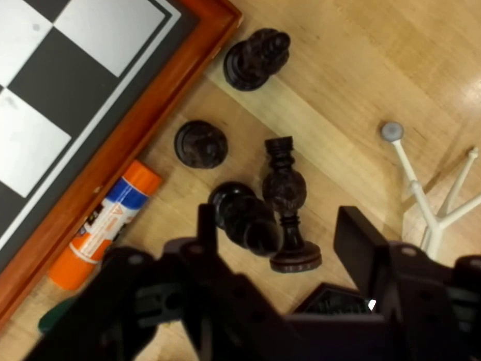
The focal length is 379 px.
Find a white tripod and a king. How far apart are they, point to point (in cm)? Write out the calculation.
White tripod: at (423, 202), depth ≈ 22.7 cm
King: at (244, 215), depth ≈ 17.7 cm
Difference in the image plane ≈ 11.1 cm
Depth difference = 22.7 − 17.7 = 5.0 cm
Straight-line distance = √(difference in the image plane² + depth difference²) = √(11.1² + 5.0²) = 12.2 cm
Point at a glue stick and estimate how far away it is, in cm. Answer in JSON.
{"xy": [102, 223], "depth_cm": 20.7}
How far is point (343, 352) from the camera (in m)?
0.084
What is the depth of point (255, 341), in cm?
7.6
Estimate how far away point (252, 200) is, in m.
0.185
